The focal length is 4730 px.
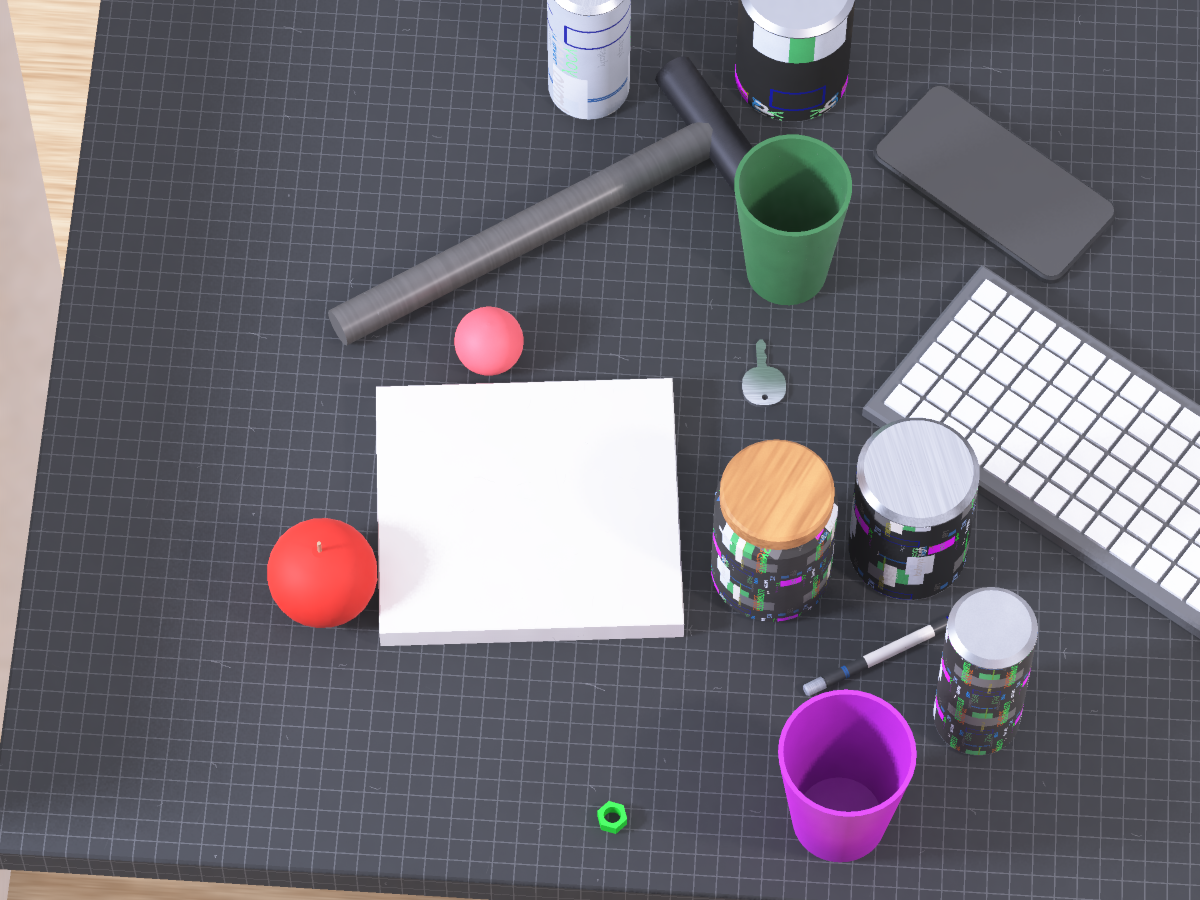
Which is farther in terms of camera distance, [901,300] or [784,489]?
[901,300]

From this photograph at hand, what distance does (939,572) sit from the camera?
2892 mm

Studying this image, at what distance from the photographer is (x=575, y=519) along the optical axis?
115.17 inches

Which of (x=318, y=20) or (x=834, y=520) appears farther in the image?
(x=318, y=20)

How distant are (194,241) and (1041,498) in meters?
0.568

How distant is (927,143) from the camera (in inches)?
120.63

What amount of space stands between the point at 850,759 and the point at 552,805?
0.182m

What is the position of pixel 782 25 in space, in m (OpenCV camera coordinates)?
(0.115, -0.268, 2.985)

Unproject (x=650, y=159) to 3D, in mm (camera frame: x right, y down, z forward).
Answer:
(32, -187, 3038)

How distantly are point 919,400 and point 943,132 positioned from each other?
0.201 metres

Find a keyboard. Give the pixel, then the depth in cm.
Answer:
(1064, 437), 295.6 cm

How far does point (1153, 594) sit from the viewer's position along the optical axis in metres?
2.910

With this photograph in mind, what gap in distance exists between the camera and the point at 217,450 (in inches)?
116.90

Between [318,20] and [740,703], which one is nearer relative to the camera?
[740,703]

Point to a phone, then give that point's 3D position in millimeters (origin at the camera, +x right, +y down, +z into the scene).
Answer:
(995, 184), at (255, -171, 3050)

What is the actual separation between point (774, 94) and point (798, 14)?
3.05 inches

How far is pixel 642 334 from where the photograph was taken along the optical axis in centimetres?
300.8

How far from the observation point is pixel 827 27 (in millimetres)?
2987

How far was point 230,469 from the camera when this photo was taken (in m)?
2.963
